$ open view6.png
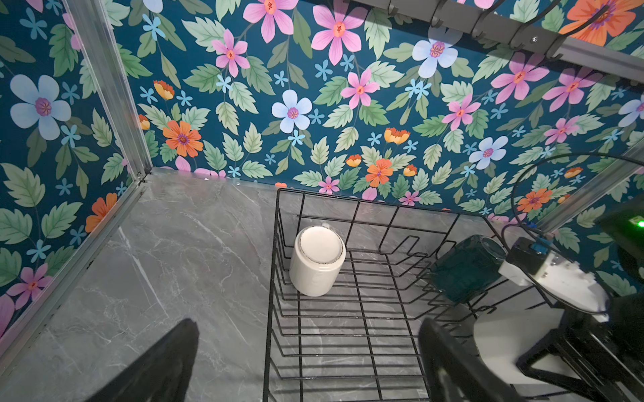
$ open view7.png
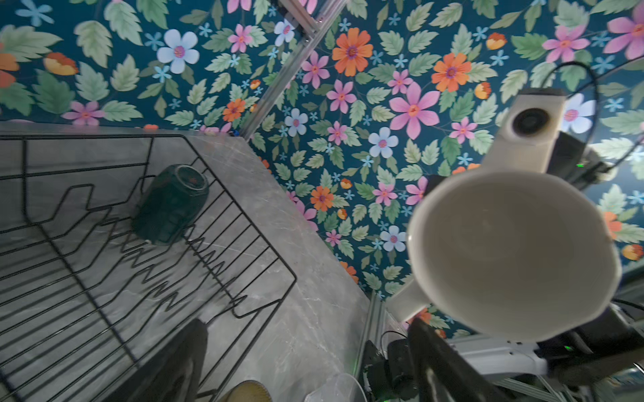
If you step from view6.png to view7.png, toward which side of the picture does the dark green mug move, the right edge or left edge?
left edge
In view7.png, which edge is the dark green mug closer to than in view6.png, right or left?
left
